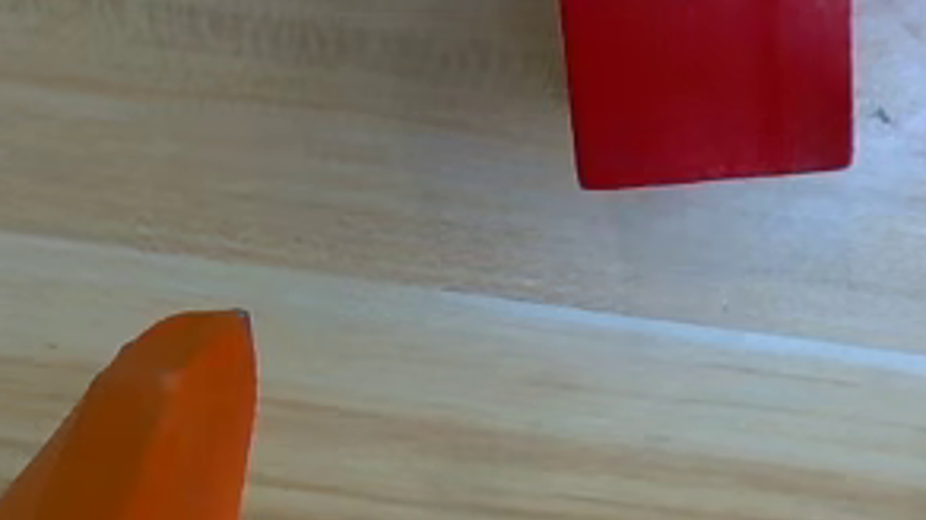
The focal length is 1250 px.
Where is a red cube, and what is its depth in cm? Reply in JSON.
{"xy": [702, 23], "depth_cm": 17.2}
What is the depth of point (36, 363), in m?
0.243
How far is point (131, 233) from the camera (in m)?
0.231
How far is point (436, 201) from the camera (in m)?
0.226
